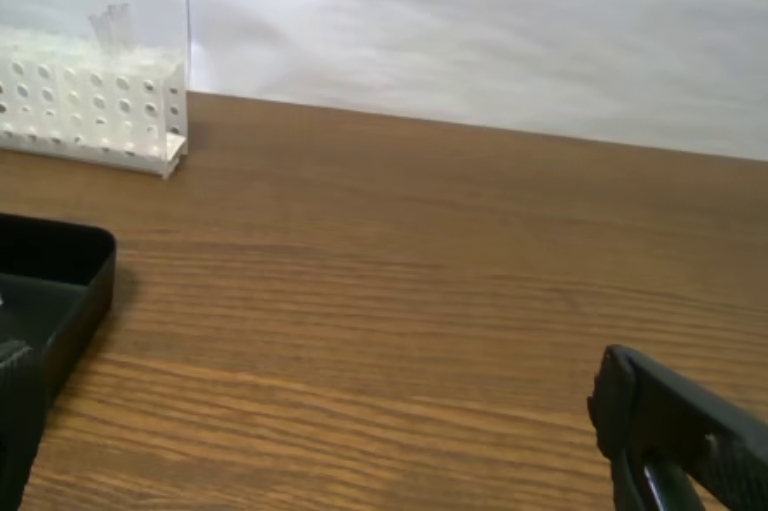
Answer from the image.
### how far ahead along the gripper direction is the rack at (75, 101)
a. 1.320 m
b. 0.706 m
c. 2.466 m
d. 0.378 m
d.

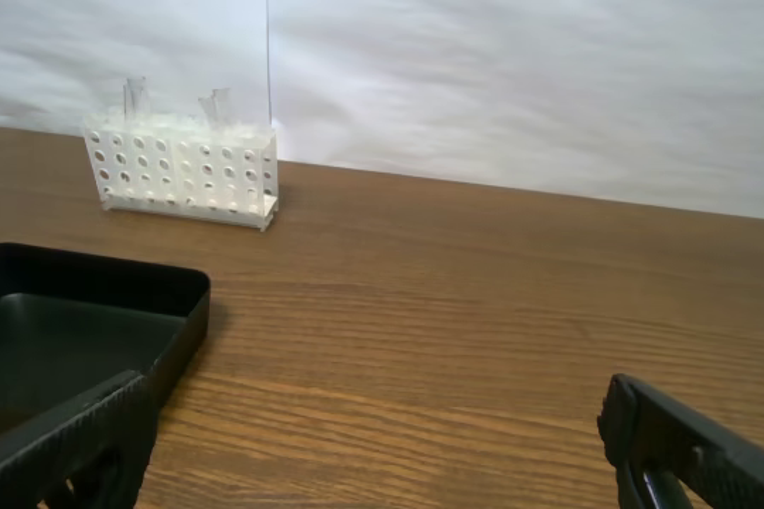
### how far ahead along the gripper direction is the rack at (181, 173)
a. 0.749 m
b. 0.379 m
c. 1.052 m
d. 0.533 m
b.

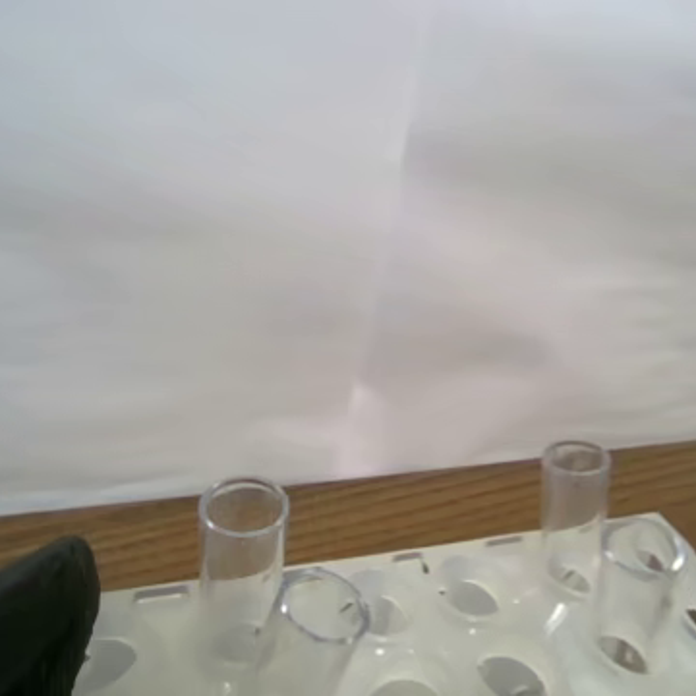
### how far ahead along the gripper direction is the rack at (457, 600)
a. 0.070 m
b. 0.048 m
b.

